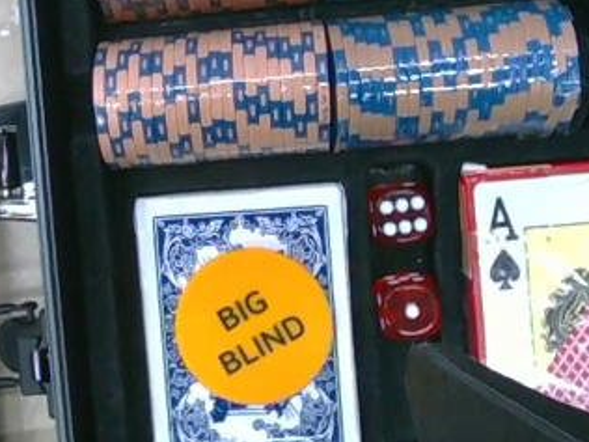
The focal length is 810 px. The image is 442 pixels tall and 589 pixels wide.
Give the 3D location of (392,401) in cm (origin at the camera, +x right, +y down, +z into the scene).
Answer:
(3.0, 5.7, 27.1)

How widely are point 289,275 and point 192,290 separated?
0.101ft

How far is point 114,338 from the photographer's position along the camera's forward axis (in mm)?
244

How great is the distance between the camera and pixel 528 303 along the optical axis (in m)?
0.26

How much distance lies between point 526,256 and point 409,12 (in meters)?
0.08

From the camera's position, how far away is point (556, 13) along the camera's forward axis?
0.23m

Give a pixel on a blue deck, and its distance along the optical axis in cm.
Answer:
(250,437), 26.3 cm

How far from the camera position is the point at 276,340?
0.26m

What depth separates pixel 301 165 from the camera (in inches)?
10.03

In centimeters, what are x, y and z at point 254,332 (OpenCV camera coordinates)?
(-1.3, 3.4, 25.5)

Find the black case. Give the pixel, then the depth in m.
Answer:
(45, 73), 0.226 m

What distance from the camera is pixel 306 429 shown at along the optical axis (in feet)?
0.86

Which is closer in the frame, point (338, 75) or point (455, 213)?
point (338, 75)

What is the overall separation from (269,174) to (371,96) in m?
0.04

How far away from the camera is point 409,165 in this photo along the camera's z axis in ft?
0.85

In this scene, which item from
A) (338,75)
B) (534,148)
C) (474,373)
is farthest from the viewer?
(534,148)

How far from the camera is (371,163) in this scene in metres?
0.26

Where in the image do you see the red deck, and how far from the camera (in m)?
(576, 297), 0.258 m

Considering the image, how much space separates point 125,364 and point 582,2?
177mm

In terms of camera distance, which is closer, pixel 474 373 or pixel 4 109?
pixel 474 373
